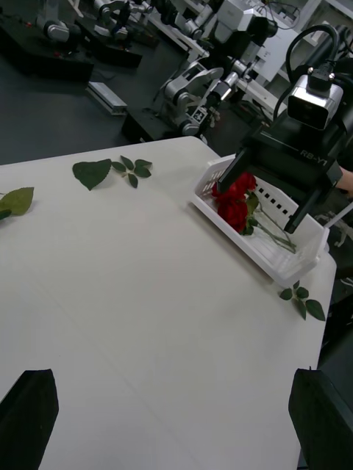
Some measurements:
If objects are stored in an array ordered by image column, with index 0 at the left, which gets index 0: the rose near (237, 214) or the dark leaf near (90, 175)?
=> the dark leaf
If a sheet slid horizontally across the camera's lens and covered the dark leaf before the rose near (237, 214), which side did it come in from, right or left?
=> left
